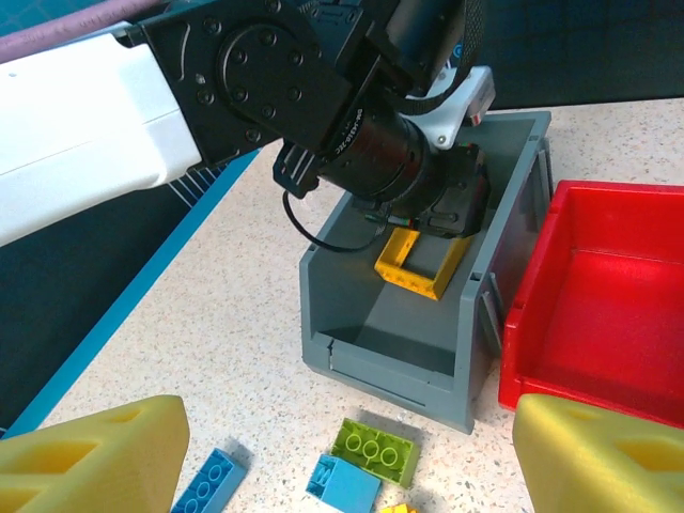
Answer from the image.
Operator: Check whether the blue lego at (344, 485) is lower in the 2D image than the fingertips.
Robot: yes
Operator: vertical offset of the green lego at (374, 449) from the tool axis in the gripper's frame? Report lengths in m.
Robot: 0.210 m down
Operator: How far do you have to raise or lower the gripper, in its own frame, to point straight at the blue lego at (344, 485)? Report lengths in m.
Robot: 0.212 m down
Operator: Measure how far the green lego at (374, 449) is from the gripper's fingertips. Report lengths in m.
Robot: 0.267 m
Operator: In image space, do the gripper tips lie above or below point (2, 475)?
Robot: above
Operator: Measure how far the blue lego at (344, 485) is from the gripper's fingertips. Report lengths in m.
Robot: 0.251 m
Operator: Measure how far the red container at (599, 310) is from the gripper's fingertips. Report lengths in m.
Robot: 0.319 m
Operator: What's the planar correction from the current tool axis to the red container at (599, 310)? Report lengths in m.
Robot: 0.205 m right, 0.113 m down
